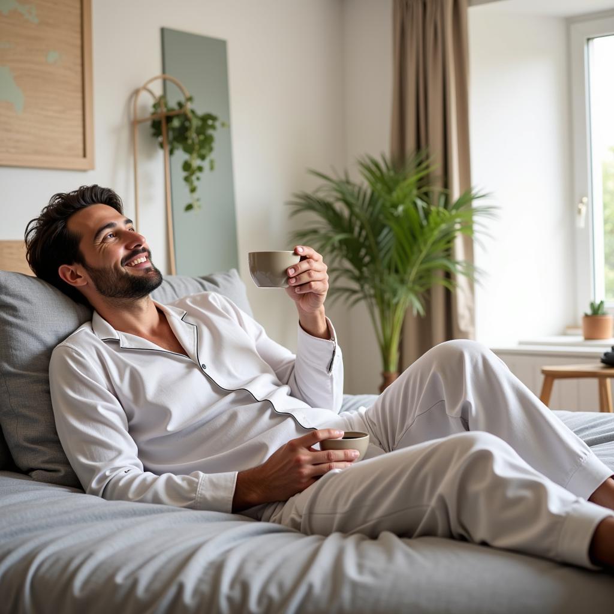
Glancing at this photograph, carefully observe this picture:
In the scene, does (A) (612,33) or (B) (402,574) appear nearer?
(B) (402,574)

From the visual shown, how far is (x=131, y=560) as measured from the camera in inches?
45.9

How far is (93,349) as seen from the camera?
1.73 m

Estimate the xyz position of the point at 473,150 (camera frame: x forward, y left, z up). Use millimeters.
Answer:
(3955, -864, 814)

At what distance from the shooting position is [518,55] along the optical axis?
4.09 meters

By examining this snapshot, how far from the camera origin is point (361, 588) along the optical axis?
1.03 metres

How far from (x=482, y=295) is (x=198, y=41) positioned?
1915 millimetres

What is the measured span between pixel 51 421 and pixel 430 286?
8.44ft

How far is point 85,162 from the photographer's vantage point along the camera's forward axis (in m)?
3.11

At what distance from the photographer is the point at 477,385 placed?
4.98 feet

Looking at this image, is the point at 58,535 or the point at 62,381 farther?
the point at 62,381

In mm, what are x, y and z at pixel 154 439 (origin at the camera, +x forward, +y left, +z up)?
(1711, 343, -298)

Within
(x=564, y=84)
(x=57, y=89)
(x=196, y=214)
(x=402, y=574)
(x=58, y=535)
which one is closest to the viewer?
(x=402, y=574)

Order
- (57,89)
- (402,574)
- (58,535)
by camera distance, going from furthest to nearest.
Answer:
(57,89) > (58,535) > (402,574)

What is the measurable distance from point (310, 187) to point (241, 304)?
2.02 meters

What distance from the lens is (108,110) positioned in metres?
3.24

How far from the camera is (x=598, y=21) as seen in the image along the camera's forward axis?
405 cm

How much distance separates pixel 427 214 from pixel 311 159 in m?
0.85

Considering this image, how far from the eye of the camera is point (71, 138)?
3061mm

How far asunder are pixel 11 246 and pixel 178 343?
127 cm

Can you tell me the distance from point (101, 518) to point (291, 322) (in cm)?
276

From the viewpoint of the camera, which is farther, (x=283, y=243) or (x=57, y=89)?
(x=283, y=243)

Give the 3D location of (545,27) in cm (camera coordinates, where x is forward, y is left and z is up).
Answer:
(411, -129, 151)
